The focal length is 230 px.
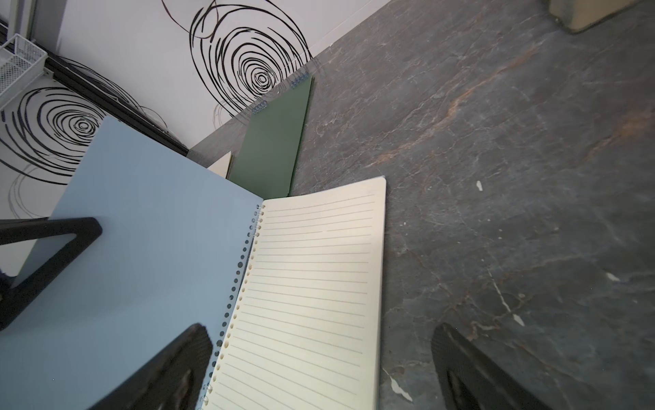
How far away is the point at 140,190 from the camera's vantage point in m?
0.215

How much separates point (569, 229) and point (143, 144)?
13.16 inches

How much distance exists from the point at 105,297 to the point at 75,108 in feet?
2.386

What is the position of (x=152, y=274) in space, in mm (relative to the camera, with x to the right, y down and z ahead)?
(-164, 64, 223)

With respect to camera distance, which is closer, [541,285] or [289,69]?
[541,285]

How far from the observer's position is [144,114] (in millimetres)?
751

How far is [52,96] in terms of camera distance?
1.961 ft

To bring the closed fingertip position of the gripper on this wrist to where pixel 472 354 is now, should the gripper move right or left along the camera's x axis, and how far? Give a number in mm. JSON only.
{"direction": "right", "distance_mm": 49}

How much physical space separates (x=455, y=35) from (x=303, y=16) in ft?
1.099

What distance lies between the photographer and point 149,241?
222 millimetres

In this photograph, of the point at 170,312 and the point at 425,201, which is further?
the point at 170,312

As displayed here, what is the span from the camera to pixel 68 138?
1.994 feet

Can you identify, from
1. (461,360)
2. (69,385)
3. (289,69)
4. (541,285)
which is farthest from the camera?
(289,69)

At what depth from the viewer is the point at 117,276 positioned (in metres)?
0.204

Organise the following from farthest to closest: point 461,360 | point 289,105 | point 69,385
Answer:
1. point 289,105
2. point 69,385
3. point 461,360

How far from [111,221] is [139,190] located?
33mm

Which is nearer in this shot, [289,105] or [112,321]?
[112,321]

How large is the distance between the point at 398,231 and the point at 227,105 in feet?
2.151

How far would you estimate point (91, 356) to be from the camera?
0.192m

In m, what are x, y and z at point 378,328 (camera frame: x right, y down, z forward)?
(0.045, 0.089, 0.176)

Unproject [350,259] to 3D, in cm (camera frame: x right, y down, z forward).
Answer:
(2.9, 4.8, 21.8)

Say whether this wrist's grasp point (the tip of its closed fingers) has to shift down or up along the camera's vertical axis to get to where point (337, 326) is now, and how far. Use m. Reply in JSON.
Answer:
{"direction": "down", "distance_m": 0.047}

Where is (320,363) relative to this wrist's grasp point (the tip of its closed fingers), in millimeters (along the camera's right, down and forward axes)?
(0, 73, 96)

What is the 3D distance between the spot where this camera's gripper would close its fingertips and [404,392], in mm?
102

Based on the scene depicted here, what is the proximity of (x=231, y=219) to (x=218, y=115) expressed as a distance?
1.781 feet

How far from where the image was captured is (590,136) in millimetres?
152

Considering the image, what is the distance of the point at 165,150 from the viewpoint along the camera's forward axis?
23.1 cm
